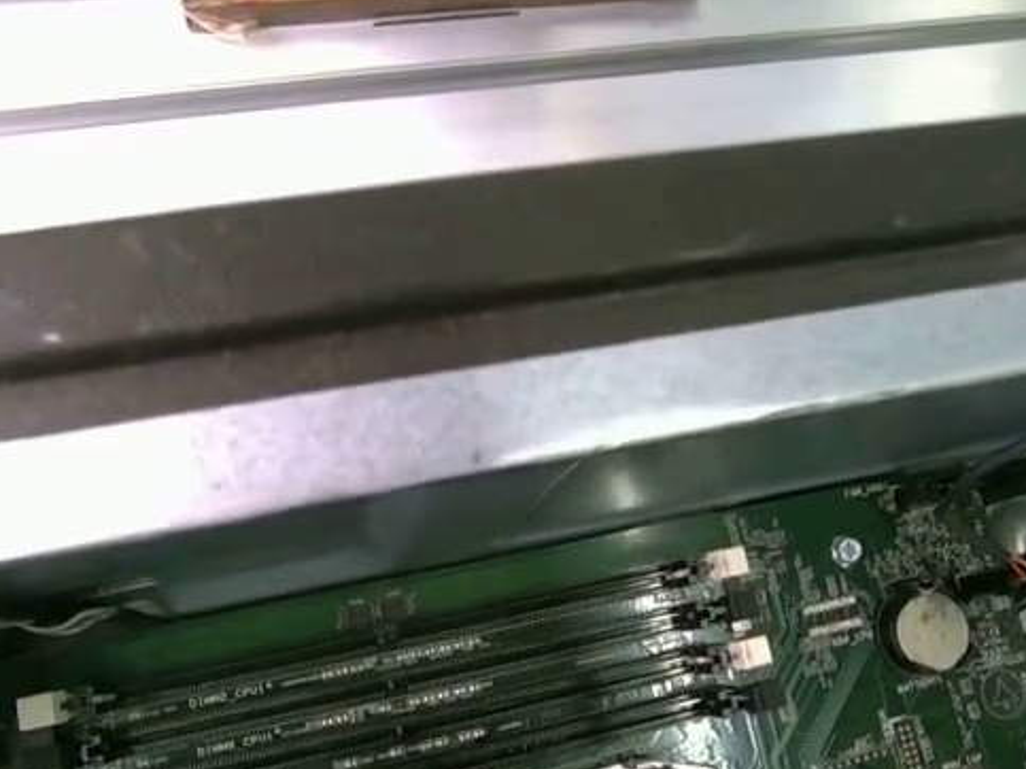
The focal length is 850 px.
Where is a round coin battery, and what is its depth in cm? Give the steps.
Position in the image: (922, 627)
Edges: (929, 591), (929, 672)
Size in the image = 672 - 591 = 81 px
True size ≈ 2.0 cm
Depth = focal length * true size / size in the image = 850 * 2.0 / 81 = 21.0 cm
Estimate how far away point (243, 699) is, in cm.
18.7
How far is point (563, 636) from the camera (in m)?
0.199
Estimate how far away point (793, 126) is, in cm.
25.3
